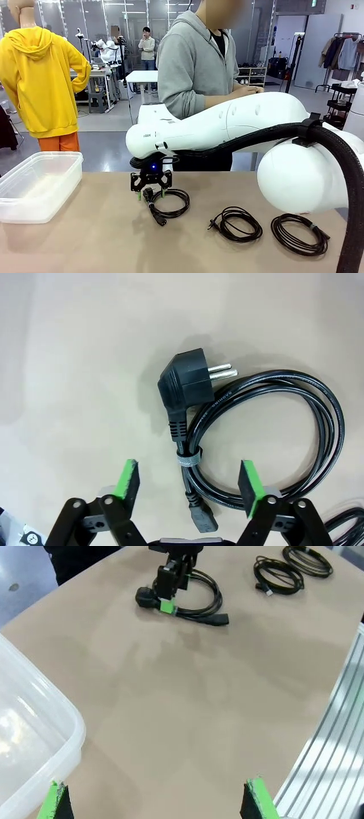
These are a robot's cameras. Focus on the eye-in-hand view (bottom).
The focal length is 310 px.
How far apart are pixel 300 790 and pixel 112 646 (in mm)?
485

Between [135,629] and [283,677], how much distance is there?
0.974 ft

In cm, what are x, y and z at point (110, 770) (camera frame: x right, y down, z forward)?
(-10.4, 12.8, 43.2)

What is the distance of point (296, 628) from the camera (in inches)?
25.73

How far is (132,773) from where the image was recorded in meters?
0.434

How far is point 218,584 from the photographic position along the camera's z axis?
0.697 meters

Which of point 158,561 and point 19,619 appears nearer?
point 19,619

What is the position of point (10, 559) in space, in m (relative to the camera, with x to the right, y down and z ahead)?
(-1.321, -1.006, 2.047)

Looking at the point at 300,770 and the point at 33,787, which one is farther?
the point at 300,770

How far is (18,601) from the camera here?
1801 millimetres

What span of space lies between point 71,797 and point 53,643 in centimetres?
29.2

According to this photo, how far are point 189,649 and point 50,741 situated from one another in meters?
0.296

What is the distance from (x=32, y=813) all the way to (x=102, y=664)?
0.278 m

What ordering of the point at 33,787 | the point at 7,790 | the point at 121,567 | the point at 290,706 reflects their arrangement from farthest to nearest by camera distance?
the point at 121,567, the point at 290,706, the point at 7,790, the point at 33,787

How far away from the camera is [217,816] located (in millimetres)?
414

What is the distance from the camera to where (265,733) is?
0.500m

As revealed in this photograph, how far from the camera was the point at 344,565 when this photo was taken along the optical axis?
873 millimetres

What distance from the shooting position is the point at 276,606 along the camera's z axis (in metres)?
0.685

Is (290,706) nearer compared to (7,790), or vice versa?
(7,790)

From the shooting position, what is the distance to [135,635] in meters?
0.577

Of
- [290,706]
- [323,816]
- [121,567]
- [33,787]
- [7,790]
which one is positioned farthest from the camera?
[121,567]

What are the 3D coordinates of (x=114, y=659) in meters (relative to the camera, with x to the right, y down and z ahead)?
(-0.119, -0.041, 0.540)

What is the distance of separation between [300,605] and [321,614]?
59mm
